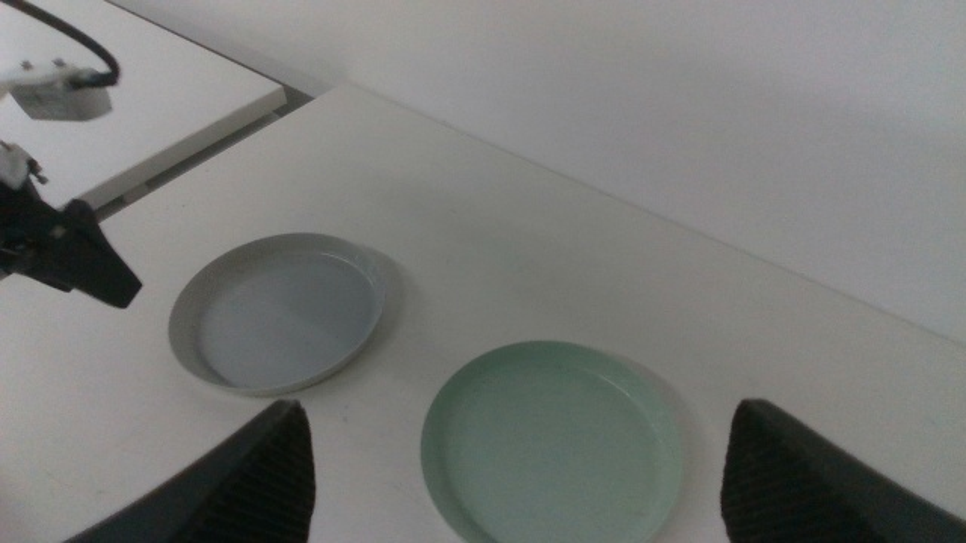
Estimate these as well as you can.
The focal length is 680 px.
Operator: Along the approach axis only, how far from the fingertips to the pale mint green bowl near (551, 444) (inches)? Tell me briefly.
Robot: Looks like 13.3 inches.
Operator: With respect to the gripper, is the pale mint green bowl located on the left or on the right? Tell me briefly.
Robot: Looks like right.
